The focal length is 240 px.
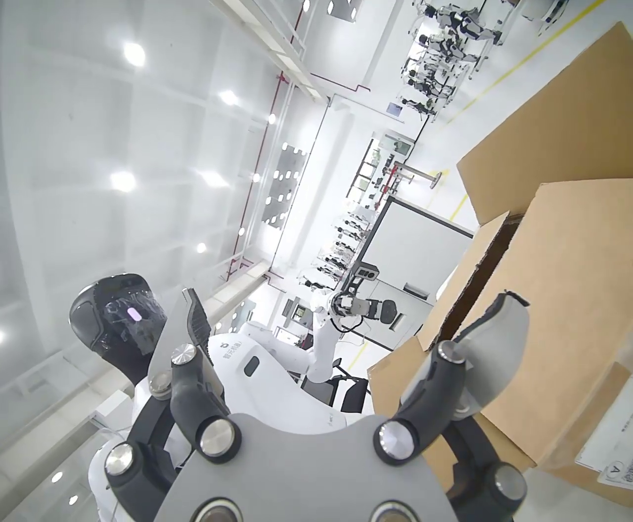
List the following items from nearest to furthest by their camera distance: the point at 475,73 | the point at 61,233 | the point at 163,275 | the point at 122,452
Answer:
the point at 122,452
the point at 61,233
the point at 475,73
the point at 163,275

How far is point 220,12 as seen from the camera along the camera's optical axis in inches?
126.72

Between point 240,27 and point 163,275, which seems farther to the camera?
point 163,275

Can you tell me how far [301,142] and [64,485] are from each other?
714.8cm

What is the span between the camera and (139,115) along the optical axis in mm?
3070

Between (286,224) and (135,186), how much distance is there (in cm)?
337.3

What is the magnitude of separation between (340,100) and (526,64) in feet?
12.117

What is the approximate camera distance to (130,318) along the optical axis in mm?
528

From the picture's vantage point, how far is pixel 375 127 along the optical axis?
512.3 centimetres

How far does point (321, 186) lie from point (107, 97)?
13.236 ft

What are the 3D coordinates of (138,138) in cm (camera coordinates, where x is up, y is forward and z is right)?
(172.9, 319.8, -236.4)

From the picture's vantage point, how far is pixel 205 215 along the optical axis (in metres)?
4.809

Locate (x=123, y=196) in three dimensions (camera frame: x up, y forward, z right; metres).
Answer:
(0.960, 3.363, -2.673)

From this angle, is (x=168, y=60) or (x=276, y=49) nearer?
(x=168, y=60)

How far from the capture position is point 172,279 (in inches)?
184.91

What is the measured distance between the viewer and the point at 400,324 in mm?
1163

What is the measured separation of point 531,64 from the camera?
6.626ft
